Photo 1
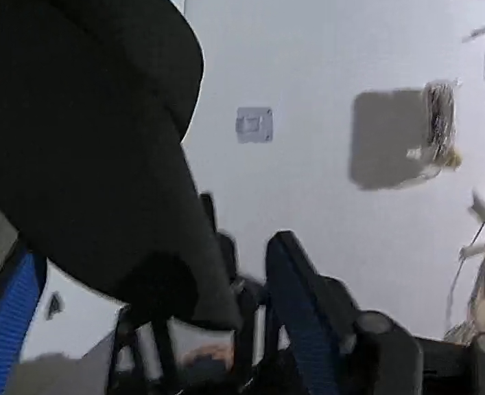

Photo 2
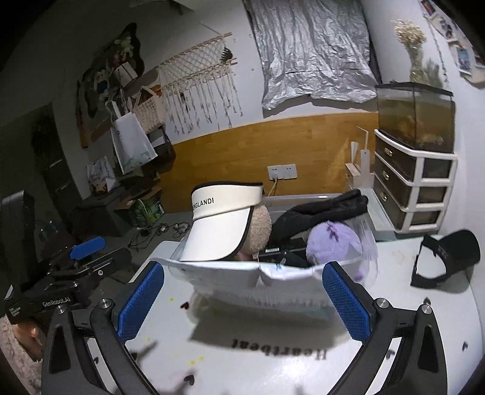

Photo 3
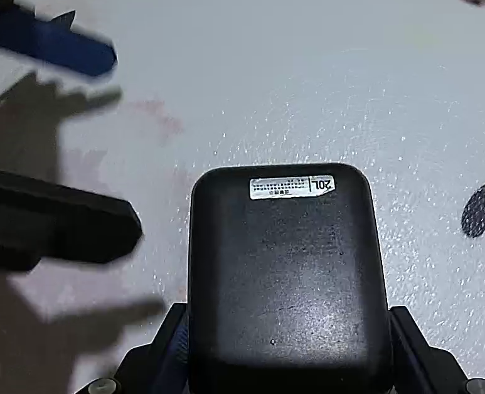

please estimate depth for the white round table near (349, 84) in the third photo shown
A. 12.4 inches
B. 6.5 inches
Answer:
B
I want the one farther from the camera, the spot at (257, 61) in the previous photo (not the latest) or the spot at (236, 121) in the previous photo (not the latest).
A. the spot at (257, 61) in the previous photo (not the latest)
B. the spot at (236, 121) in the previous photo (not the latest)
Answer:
B
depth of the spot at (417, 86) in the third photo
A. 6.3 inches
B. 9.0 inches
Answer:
A
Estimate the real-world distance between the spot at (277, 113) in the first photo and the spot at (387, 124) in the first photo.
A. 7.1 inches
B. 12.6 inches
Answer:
A
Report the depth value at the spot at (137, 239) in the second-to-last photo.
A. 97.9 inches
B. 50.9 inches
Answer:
B
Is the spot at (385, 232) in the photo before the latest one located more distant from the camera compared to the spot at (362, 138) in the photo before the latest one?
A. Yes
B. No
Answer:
B
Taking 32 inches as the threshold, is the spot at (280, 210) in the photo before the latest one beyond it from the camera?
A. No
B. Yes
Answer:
A
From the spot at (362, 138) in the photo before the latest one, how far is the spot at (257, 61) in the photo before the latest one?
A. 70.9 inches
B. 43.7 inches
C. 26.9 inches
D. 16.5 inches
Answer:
C
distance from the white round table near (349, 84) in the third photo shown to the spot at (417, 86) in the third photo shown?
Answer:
1.3 inches
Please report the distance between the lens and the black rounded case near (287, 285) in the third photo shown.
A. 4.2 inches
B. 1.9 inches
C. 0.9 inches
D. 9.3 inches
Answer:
A
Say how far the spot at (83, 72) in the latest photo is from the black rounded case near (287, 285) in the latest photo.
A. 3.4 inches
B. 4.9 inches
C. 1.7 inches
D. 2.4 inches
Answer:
B
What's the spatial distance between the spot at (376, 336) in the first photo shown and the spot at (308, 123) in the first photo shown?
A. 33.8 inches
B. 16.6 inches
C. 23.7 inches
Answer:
C
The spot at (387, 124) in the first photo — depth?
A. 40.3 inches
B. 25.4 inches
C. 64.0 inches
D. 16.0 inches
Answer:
B
